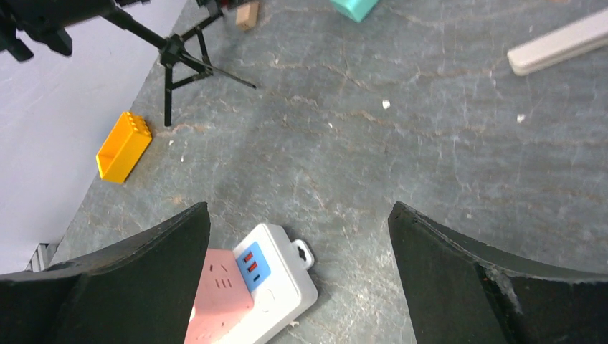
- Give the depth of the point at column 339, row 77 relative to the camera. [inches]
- 11.9 in
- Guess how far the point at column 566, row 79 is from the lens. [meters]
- 0.196 m
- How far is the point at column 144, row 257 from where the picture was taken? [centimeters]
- 8.7 cm
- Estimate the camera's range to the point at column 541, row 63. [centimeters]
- 20.2 cm
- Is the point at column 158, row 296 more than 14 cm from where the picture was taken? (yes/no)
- no
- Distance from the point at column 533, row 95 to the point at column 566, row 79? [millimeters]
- 19 mm
